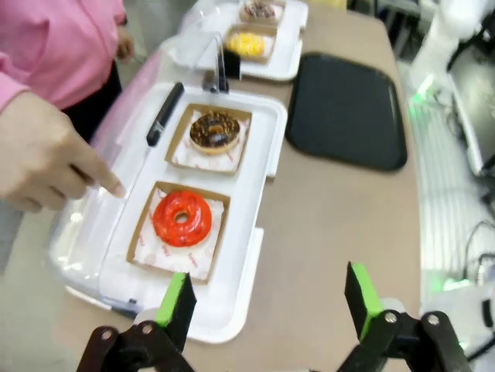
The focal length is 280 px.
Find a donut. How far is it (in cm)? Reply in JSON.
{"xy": [186, 205], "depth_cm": 42.0}
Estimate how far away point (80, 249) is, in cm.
25.0
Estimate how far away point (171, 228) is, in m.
0.403
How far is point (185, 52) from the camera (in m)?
0.397
